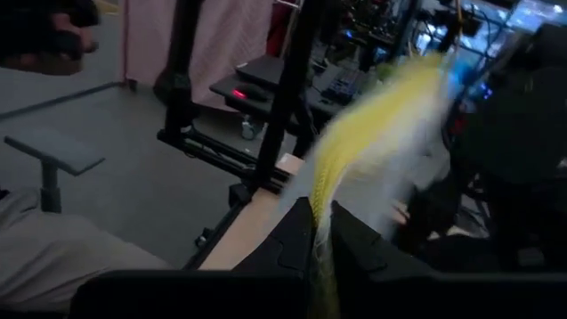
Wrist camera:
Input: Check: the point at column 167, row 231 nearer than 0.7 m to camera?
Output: No
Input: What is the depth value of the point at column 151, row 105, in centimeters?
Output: 240.5 cm
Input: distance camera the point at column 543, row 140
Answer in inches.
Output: 7.4 in
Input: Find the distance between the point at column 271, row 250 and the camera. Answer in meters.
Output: 0.066 m
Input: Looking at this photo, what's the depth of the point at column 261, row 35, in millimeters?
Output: 2017 mm
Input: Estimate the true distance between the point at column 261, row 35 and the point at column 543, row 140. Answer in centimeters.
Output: 204.3 cm
